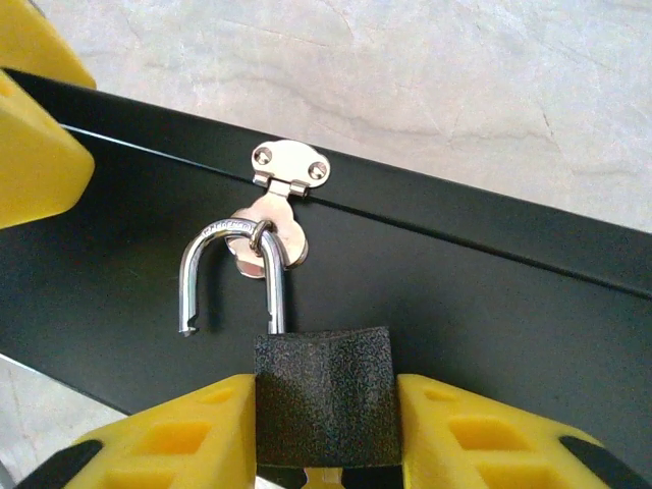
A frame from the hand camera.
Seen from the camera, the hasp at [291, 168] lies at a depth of 4 inches.
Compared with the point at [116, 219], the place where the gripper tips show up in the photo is lower.
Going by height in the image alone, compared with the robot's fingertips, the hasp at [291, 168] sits higher.
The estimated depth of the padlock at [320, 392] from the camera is 3 inches.
